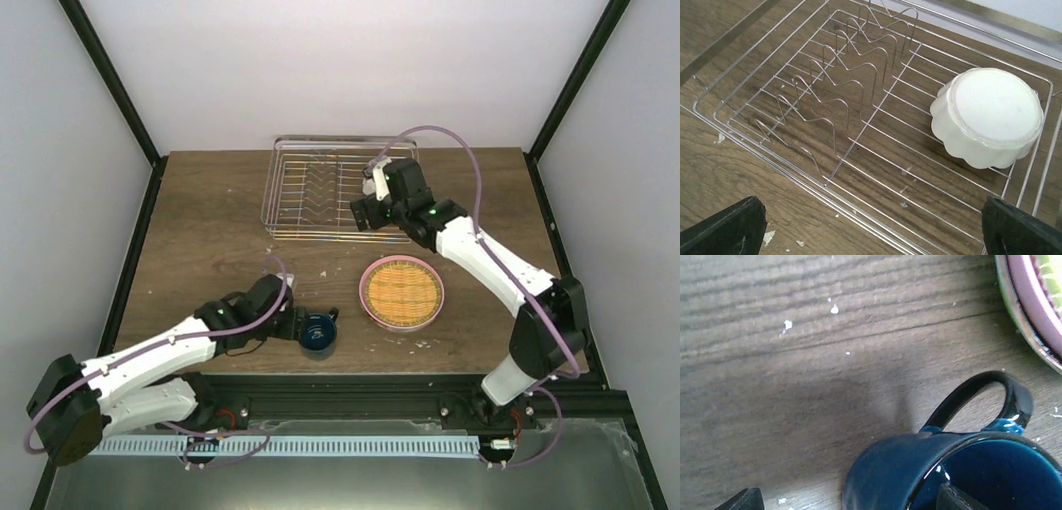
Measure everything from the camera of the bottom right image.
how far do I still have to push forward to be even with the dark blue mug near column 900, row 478 0.4 inches
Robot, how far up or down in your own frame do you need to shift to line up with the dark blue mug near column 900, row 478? 0.1 inches up
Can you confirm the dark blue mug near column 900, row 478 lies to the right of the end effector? Yes
